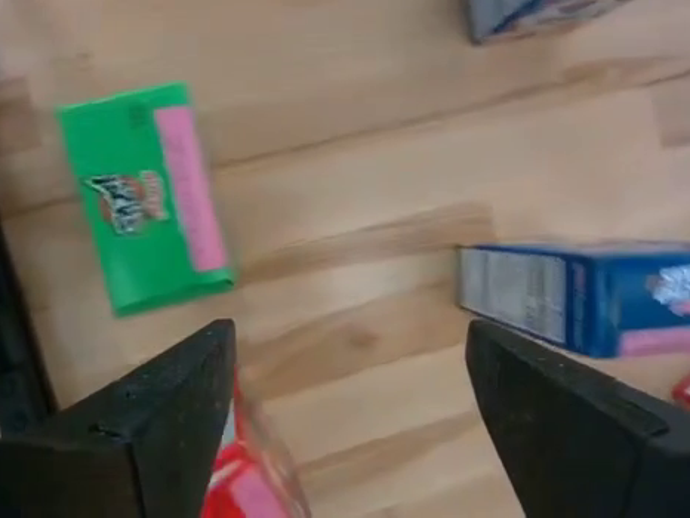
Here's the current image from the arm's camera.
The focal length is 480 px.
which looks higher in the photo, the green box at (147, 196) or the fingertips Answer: the green box at (147, 196)
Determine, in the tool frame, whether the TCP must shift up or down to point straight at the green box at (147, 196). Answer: up
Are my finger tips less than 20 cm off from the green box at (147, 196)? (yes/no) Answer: yes
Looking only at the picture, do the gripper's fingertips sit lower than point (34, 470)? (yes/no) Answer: no
